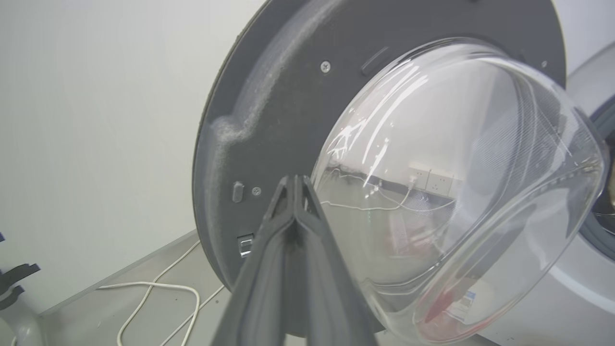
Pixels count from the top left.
Q: 0.41 m — is the point at (95, 331) closer than that to the camera? Write 1 for yes and 0 for no.
A: 0
Q: Depth estimate for the point at (100, 312), please. (Unit: m)
A: 0.665 m
Q: i need the depth for the point at (93, 297)
(Unit: m)
A: 0.716 m
Q: How much depth separates the point at (176, 324) from the point at (182, 279) (m)?
A: 0.135 m
